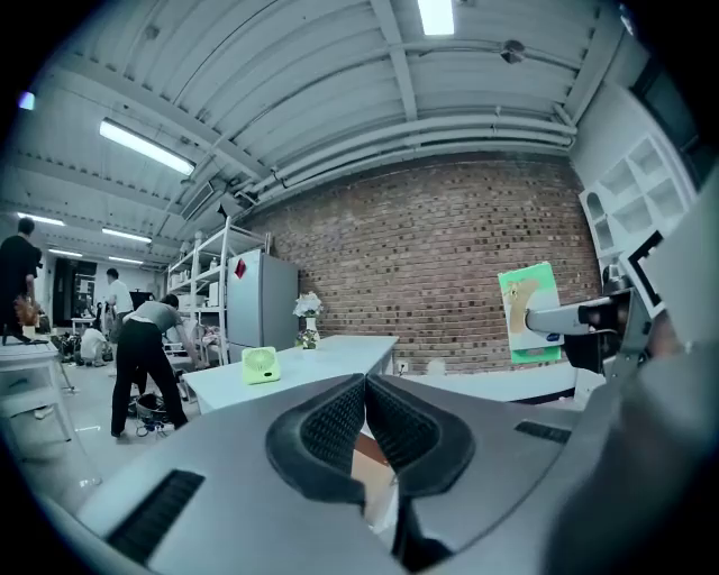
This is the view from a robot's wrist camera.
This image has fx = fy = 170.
**Question:** Need the camera-distance difference: point <298, 233> minus point <380, 337>.
**Answer:** 1.8 feet

**Question:** does point <217, 361> sit closer to the lens than the box at <518, 328> does
(yes/no)
**Answer:** no

**Question:** Point <438, 274> — depth?
**Answer:** 4.6 feet

**Question:** Find the distance between point <339, 276> and the box at <518, 328>.
**Answer:** 5.3 feet

**Question:** is point <339, 276> nearer to camera compared to point <474, 318>
(yes/no)
**Answer:** no

